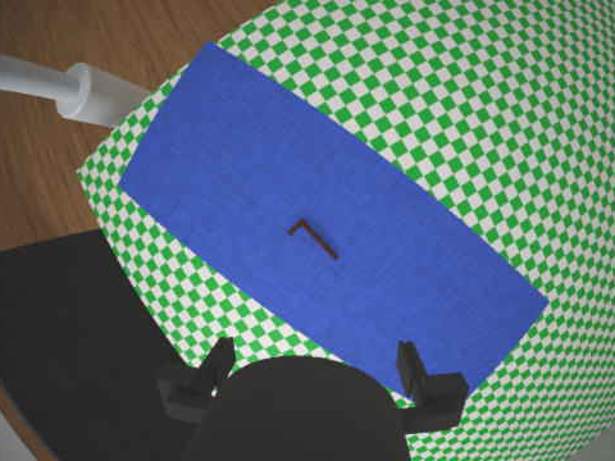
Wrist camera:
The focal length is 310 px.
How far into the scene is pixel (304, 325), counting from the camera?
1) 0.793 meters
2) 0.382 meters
2) 0.382 meters

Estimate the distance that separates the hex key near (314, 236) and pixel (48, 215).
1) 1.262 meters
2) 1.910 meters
2) 1.910 meters

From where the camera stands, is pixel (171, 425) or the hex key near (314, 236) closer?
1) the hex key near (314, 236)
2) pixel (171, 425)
1) the hex key near (314, 236)

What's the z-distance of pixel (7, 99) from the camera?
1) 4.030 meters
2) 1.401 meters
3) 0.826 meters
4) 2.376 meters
2) 1.401 meters

